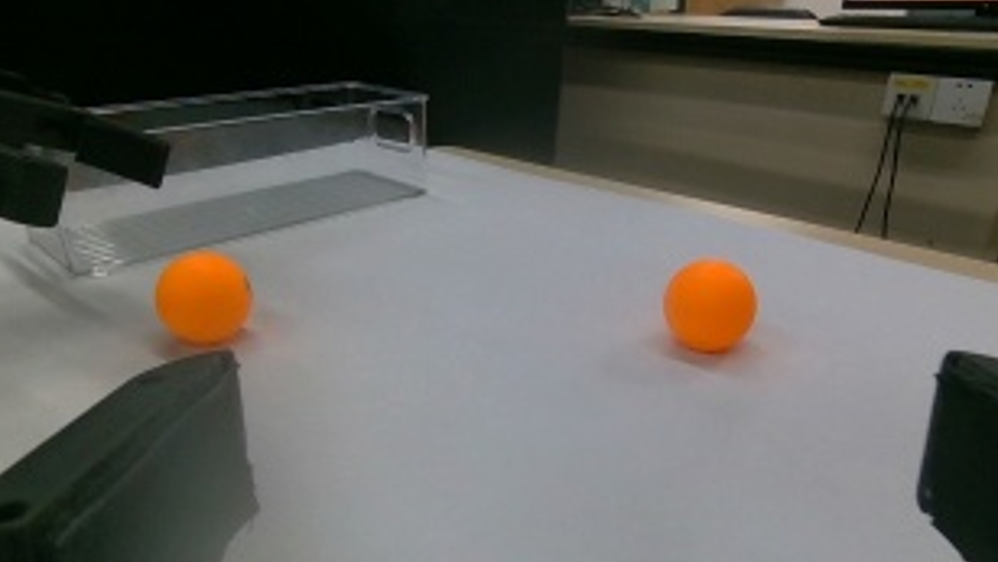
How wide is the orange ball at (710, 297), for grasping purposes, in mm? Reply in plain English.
A grasp on the orange ball at (710, 297) requires a jaw opening of about 38 mm.
